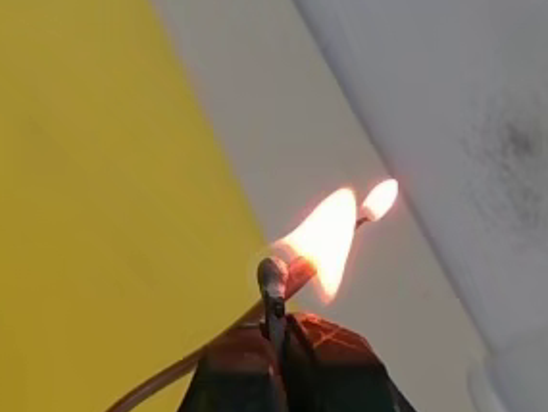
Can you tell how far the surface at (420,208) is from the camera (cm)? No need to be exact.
Estimated at 69 cm.
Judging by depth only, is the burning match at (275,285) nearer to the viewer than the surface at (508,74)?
yes
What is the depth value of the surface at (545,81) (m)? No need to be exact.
About 0.65 m.
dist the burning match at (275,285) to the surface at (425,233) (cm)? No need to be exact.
Roughly 59 cm.
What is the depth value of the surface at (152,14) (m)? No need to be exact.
Roughly 0.52 m from the viewpoint.
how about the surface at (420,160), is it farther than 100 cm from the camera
no
